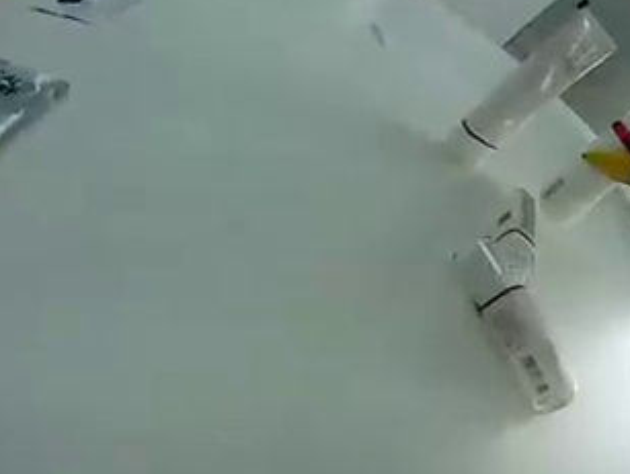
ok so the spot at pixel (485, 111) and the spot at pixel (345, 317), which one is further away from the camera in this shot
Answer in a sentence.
It's the spot at pixel (485, 111).
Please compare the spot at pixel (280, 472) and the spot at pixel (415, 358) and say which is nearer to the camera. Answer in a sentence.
The closer one is the spot at pixel (280, 472).
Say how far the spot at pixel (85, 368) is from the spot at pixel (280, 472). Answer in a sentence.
They're about 82 mm apart.
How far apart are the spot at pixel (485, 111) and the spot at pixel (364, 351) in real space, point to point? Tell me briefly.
Just about 253 mm.
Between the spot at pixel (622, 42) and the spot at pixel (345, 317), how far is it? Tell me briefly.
Best guess: 3335 mm.
